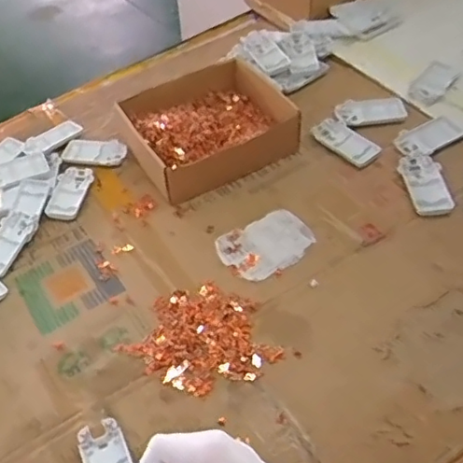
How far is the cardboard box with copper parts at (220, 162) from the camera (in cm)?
86.7
